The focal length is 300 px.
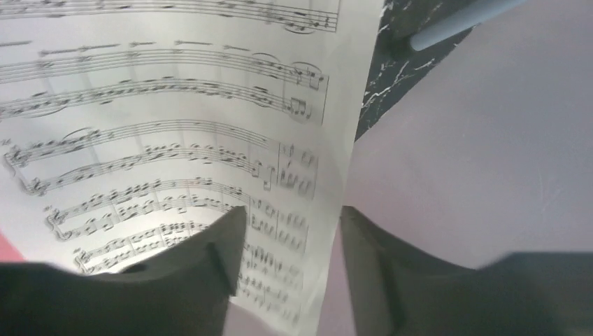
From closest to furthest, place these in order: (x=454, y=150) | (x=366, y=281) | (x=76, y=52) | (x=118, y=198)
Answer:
(x=366, y=281)
(x=76, y=52)
(x=118, y=198)
(x=454, y=150)

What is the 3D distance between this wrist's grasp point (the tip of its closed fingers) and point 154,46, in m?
0.108

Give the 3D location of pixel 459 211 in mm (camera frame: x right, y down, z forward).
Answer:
(150, 37, 278)

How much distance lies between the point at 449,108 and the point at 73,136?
0.334 meters

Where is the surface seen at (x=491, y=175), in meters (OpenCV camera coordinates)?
(0.182, 0.004, 0.282)

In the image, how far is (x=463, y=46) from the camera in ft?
1.087

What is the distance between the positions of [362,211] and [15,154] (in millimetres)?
269

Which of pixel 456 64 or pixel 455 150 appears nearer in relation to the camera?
pixel 455 150

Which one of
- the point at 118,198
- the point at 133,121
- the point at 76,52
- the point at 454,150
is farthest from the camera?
the point at 454,150

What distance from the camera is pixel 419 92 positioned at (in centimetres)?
33.2

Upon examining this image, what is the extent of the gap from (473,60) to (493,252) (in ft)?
0.704

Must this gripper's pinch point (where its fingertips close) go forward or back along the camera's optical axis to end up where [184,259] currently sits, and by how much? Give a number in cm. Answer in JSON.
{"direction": "back", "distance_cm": 6.9}

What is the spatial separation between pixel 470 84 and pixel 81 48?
1.153ft

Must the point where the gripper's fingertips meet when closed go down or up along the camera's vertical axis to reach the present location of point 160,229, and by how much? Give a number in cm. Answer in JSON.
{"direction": "down", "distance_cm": 2.5}

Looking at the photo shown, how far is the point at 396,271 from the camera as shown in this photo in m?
0.068

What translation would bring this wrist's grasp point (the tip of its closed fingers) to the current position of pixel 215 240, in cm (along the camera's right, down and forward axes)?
(-2.4, 0.3, -5.5)

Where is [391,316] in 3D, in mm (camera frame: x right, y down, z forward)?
(21, 32, 66)

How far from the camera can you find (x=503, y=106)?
307 mm

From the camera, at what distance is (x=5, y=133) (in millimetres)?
138

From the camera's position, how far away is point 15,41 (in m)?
0.123

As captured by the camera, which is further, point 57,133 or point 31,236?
point 31,236

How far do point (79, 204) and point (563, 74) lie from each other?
429 mm

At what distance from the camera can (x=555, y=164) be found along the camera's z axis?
0.871 ft

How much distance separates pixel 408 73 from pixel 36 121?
0.956ft

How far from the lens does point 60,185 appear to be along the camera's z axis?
0.542 feet

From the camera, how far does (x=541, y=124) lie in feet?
0.937
